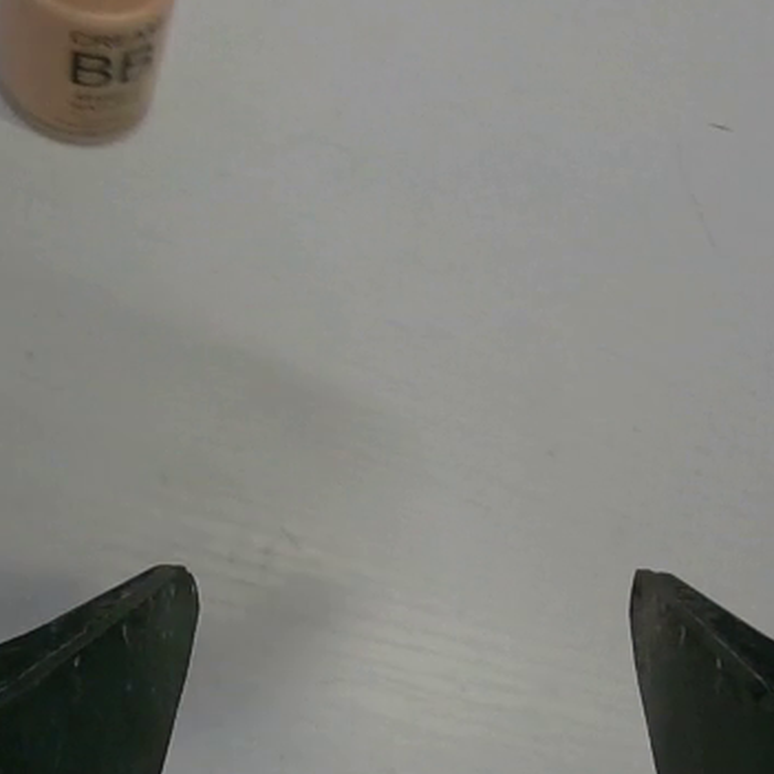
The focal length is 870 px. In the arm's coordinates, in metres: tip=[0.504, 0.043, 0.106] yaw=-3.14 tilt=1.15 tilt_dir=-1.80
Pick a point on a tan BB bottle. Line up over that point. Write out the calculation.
Tan BB bottle: at (89, 47)
Going straight down, the gripper lands at: (276, 616)
Offset right in the image ≈ -0.058 m
Offset up in the image ≈ 0.111 m
Image right, in the arm's axes = (cos(yaw), sin(yaw)) = (cos(-3.14), sin(-3.14)) = (-1.000, -0.002)
Image up, in the arm's axes = (-sin(yaw), cos(yaw)) = (0.002, -1.000)
Move = offset right · image right + offset up · image up = -0.058 · (-1.000, -0.002) + 0.111 · (0.002, -1.000) = (0.058, -0.111) m
New position = tip + move = (0.504, 0.043) + (0.058, -0.111) = (0.562, -0.068) m
Length of the move = √(0.058² + (-0.111)²) = 0.125 m
Already lined up (within 0.02 m)? 0.125 ≥ 0.02, so no
